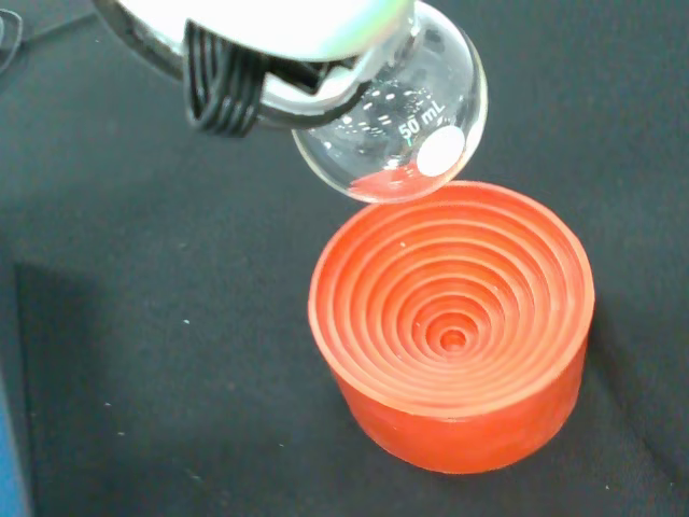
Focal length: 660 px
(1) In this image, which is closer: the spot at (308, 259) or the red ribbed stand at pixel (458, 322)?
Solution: The red ribbed stand at pixel (458, 322).
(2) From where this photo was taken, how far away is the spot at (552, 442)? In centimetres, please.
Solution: 24.0 cm.
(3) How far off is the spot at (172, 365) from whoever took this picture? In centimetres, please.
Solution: 29.0 cm.
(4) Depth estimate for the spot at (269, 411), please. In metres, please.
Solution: 0.268 m.
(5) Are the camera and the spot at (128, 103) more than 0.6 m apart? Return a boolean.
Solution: False
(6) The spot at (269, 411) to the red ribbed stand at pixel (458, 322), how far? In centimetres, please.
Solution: 8.5 cm.
